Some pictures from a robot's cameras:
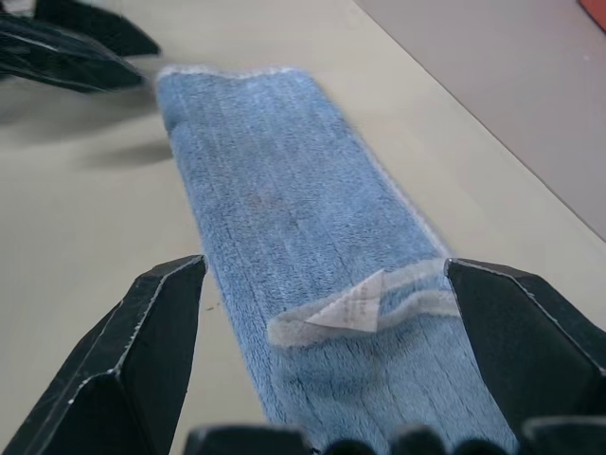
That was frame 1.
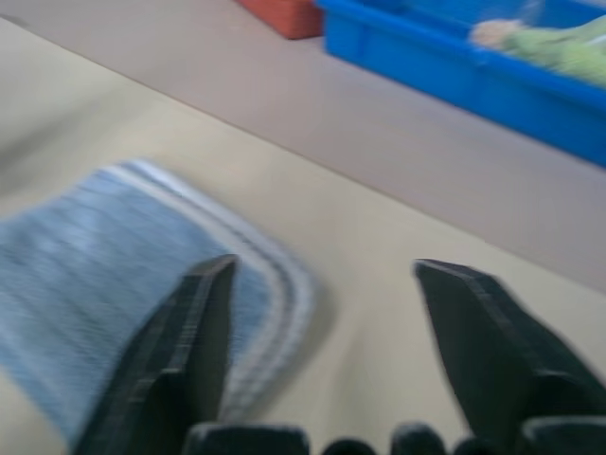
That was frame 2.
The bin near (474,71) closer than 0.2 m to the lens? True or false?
false

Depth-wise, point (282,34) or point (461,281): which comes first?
point (461,281)

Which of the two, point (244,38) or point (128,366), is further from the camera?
point (244,38)

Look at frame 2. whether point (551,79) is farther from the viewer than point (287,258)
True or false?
true

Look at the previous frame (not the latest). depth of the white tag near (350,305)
about 0.181 m

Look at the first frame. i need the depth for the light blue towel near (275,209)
about 0.211 m

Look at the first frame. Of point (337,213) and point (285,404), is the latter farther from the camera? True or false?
false

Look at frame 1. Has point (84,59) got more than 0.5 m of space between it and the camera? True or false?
false

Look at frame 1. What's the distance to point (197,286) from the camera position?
about 0.098 m

